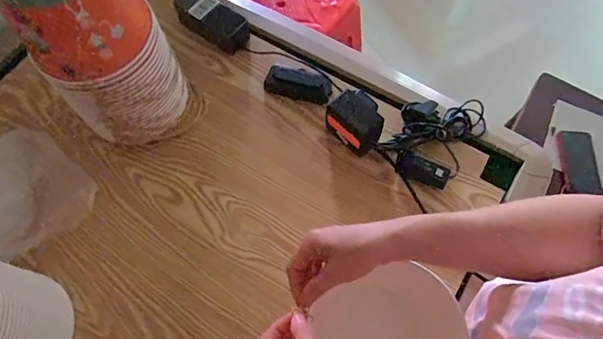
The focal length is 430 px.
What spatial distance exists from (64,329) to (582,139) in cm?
113.0

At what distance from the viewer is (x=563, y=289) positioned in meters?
0.316

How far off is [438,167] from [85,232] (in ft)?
1.707

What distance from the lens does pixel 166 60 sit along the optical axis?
0.617m

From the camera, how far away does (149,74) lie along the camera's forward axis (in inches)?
23.16

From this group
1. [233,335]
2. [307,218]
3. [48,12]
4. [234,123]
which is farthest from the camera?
[234,123]

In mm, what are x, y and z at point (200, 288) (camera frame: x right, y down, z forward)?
(-139, 164, 589)

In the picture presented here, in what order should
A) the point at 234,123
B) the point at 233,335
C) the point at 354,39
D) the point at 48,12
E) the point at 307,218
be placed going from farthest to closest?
the point at 354,39, the point at 234,123, the point at 307,218, the point at 233,335, the point at 48,12

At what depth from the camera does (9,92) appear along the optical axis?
70.8cm

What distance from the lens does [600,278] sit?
0.294 metres

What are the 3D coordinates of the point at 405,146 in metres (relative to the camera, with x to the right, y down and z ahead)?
(0.154, -0.034, 0.638)

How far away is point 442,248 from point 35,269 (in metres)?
0.535

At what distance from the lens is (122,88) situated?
558 mm

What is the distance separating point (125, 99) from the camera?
1.893ft

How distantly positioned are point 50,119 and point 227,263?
37.6 cm

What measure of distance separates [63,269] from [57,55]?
0.293m

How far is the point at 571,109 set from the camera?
1040mm

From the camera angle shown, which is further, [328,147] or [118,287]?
[328,147]

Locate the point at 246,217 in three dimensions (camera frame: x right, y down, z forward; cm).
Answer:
(-8.1, 7.1, 63.2)

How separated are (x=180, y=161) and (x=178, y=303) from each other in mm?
214

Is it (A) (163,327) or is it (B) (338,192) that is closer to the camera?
(A) (163,327)

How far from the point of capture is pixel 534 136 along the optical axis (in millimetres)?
1139

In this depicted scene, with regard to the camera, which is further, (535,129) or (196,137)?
(535,129)
